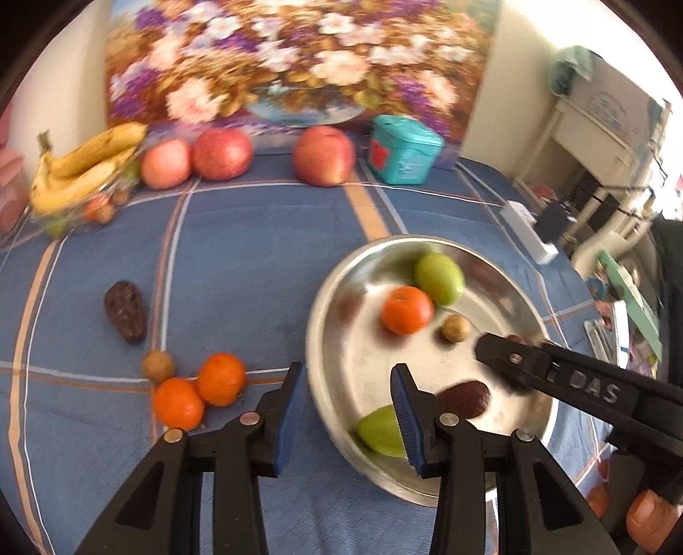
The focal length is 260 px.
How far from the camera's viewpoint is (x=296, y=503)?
0.431 ft

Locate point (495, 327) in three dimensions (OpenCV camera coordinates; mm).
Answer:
(153, 28, 237)

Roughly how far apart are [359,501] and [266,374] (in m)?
0.11

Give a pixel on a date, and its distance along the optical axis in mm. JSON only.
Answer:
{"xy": [126, 311], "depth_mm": 153}

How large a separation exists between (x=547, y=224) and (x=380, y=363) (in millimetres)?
336

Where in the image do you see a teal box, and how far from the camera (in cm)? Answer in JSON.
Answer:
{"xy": [404, 149], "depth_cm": 28.6}

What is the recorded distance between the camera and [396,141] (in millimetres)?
281

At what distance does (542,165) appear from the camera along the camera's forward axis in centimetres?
46.2

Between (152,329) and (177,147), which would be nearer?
(152,329)

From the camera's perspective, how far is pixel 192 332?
0.18 metres

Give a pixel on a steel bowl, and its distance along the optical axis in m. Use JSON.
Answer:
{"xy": [324, 308], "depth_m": 0.179}

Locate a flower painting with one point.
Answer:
(298,56)

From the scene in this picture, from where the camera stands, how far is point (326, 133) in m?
0.26

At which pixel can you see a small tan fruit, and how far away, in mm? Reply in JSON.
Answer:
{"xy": [157, 366], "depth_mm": 142}

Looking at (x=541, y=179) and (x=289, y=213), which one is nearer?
(x=289, y=213)

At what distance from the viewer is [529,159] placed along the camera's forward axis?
0.46m

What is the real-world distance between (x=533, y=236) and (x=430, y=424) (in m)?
0.39

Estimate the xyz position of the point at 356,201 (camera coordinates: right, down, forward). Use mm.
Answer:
(13, -114, 291)

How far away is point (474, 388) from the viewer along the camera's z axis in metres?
0.16

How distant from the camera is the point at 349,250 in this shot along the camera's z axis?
0.24m

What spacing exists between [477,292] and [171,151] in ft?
1.28

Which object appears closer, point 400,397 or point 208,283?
point 400,397
